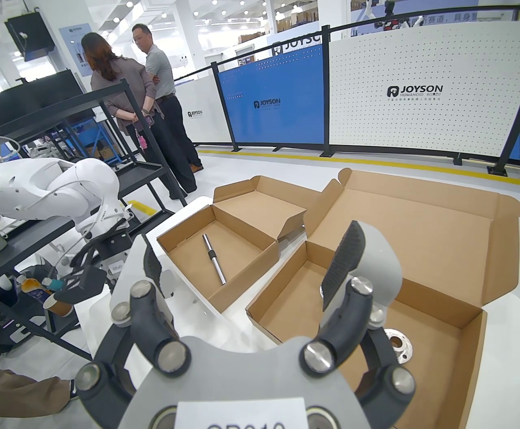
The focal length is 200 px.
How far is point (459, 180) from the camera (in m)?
1.386
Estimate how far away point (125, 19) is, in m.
2.958
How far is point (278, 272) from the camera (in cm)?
39.4
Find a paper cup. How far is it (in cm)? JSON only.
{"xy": [60, 308], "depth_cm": 67.0}
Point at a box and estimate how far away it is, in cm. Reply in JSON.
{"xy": [246, 252], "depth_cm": 54.0}
